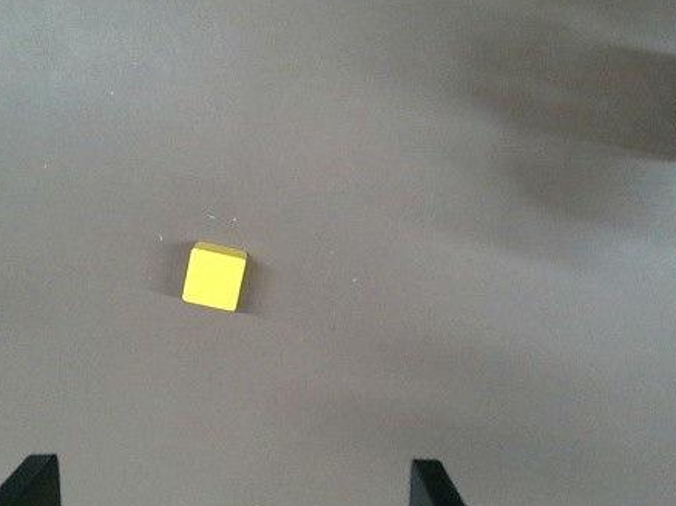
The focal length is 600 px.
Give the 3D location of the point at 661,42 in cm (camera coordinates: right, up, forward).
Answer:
(30.3, 19.9, 59.2)

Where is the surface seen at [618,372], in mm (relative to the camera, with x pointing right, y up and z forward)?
(285, -123, 637)

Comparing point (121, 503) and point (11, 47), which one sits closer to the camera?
point (11, 47)

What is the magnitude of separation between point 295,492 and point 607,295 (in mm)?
377

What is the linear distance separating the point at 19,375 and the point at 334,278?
0.335 meters

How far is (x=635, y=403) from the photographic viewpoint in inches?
25.36

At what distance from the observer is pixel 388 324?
60.6 centimetres

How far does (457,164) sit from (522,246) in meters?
0.104

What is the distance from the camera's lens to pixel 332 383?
24.01 inches

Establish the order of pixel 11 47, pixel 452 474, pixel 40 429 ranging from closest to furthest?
pixel 11 47 < pixel 40 429 < pixel 452 474

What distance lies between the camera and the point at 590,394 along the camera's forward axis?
0.638 m

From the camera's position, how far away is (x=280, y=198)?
1.895 feet

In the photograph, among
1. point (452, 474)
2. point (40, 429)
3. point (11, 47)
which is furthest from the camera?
point (452, 474)

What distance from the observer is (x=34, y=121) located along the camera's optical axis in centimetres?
54.3

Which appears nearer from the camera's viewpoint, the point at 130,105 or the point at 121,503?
the point at 130,105

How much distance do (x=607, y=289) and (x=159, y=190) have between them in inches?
17.90

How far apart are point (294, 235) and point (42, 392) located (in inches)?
11.96

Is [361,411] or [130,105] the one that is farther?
[361,411]

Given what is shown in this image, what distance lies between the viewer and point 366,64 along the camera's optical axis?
567 mm

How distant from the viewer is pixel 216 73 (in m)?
0.555

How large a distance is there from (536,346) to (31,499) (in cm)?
56.7

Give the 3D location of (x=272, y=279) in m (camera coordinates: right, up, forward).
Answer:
(-0.066, -0.027, 0.589)

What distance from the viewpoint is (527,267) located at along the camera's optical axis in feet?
2.006
